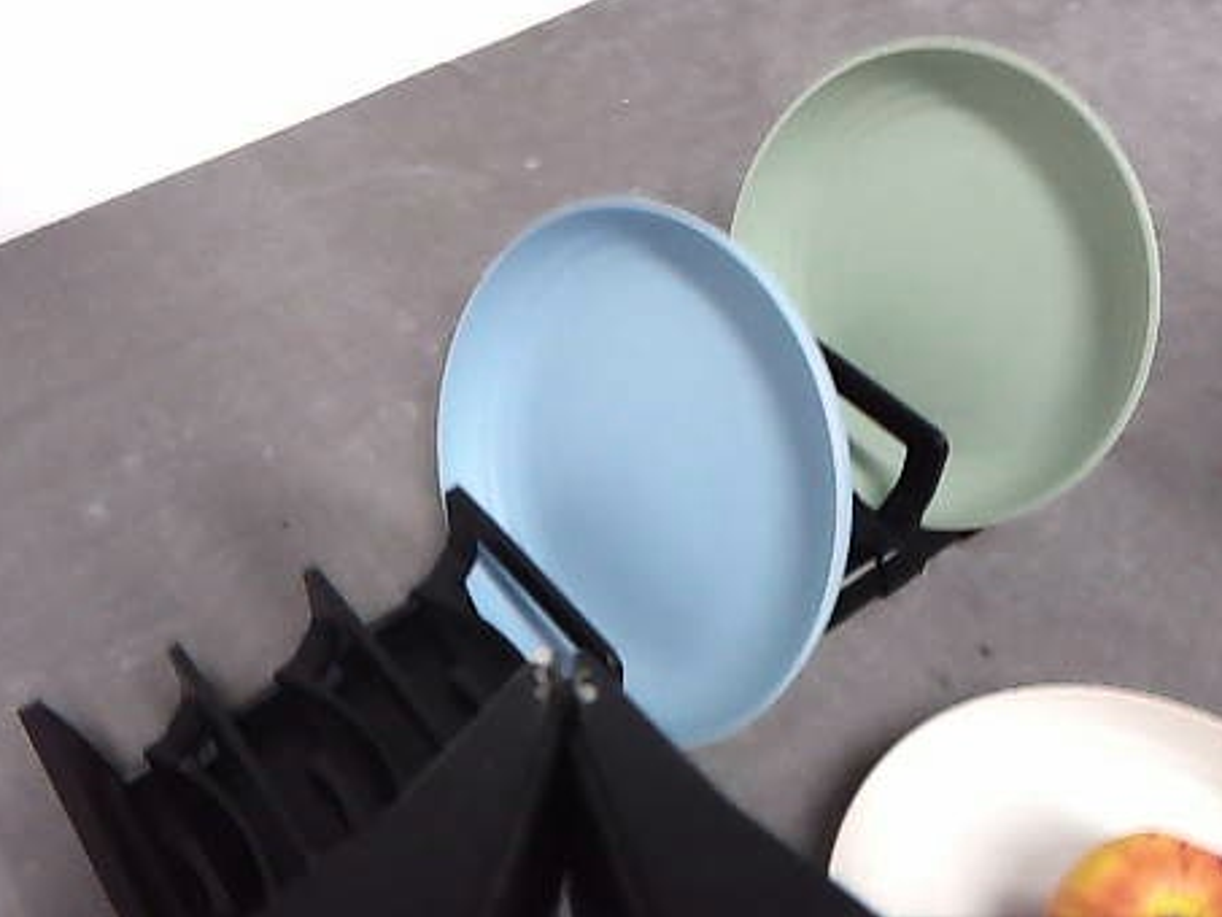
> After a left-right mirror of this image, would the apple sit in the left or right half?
left
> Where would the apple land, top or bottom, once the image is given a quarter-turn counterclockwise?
top
